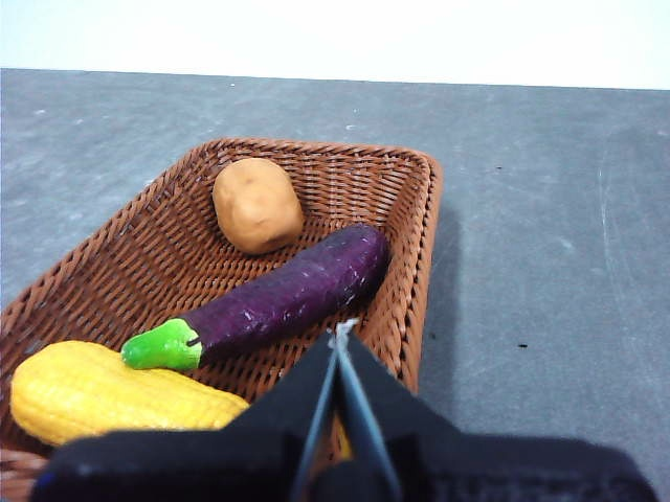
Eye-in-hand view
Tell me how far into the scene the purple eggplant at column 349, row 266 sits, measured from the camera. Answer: around 27.2 cm
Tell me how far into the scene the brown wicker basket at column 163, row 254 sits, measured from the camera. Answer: around 30.8 cm
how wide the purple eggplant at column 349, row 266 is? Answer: around 3.4 cm
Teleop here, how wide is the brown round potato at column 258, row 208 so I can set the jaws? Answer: around 5.5 cm
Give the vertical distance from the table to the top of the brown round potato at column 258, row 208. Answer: around 7.1 cm
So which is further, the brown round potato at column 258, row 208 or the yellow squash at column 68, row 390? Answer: the brown round potato
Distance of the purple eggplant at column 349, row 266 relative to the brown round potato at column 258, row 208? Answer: around 7.3 cm
